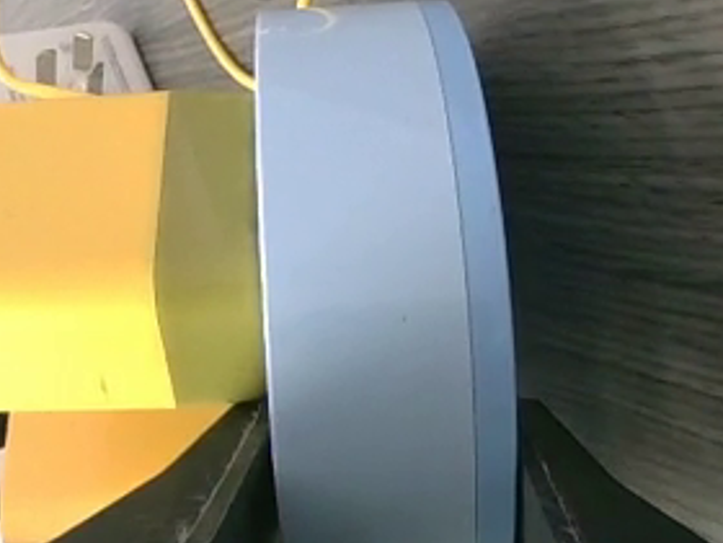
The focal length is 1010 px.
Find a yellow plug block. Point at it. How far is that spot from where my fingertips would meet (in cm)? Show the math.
Where the fingertips would meet: at (397, 411), depth ~ 14.9 cm
Yellow plug block: at (78, 262), depth ~ 12.1 cm
Ahead = object depth - fingertip depth = 12.1 - 14.9 = -2.8 cm
Right of the fingertips ~ -3.8 cm
Down from the fingertips ~ -2.1 cm
Total distance = sqrt(ahead**2 + right**2 + down**2) = sqrt((-2.8)**2 + (-3.8)**2 + (-2.1)**2) = 5.2 cm
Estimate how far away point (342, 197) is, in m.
0.114
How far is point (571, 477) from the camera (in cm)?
10.6
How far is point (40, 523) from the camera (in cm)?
14.3
